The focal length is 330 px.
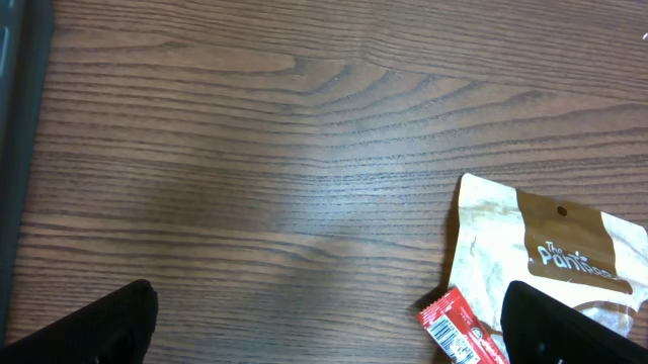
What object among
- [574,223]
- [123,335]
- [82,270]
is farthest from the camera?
[574,223]

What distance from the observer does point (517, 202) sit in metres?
0.233

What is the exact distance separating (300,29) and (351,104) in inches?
2.52

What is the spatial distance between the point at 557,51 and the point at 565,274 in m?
0.169

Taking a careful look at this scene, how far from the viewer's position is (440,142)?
9.31 inches

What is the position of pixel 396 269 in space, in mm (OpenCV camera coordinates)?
(49, 60, 228)

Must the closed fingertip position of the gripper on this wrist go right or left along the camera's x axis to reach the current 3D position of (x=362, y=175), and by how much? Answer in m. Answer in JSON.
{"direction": "right", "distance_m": 0.027}

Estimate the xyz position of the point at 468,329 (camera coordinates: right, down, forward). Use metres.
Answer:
(0.092, 0.094, 0.210)

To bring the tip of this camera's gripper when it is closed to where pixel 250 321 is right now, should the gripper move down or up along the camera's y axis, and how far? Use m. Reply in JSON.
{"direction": "down", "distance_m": 0.057}

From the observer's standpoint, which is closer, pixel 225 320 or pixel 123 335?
pixel 123 335

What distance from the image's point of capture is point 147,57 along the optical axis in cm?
21.8

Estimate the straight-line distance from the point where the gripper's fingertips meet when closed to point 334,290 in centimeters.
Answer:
13.3

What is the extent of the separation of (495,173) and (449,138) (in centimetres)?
4.4

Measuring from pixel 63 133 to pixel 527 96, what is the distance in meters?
0.325

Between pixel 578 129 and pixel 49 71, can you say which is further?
pixel 578 129

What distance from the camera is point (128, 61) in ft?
0.711

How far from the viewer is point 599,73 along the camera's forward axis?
0.254m

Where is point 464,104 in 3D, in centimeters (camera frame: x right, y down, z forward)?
(10.2, -5.8, 24.0)

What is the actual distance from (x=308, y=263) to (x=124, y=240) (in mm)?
120

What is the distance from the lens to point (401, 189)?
9.10 inches

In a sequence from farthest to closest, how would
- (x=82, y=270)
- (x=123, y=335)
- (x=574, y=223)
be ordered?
(x=574, y=223) → (x=82, y=270) → (x=123, y=335)

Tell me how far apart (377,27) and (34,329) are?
0.299 m

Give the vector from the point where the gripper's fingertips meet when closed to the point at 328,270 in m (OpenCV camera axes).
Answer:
(0.003, 0.025, 0.127)

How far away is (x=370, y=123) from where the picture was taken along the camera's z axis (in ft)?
0.760

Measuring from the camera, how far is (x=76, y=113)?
211mm

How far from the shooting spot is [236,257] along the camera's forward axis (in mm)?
217

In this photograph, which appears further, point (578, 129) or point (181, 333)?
point (578, 129)
